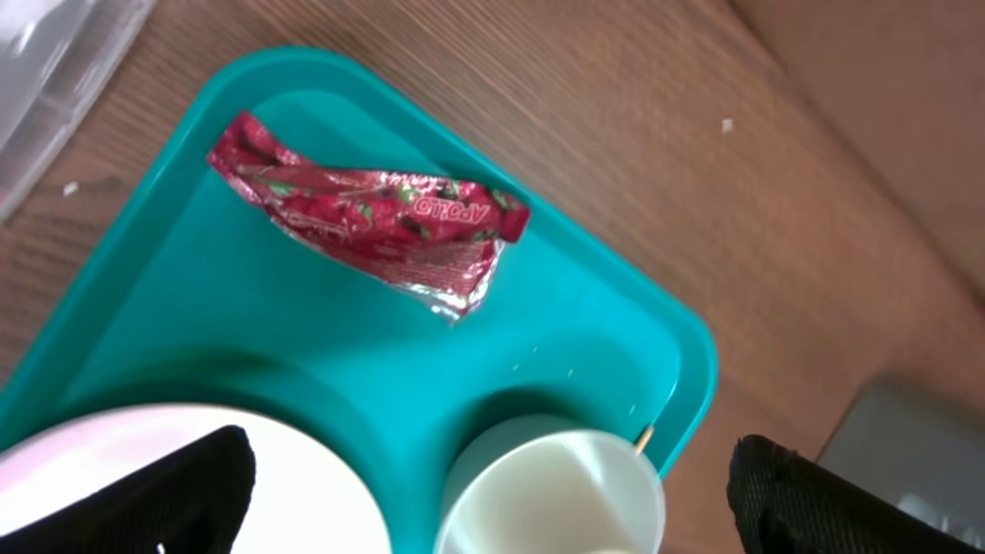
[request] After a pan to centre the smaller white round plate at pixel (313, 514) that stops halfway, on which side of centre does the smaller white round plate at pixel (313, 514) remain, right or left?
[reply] Left.
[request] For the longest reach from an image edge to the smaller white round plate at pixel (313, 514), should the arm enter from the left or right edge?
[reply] Right.
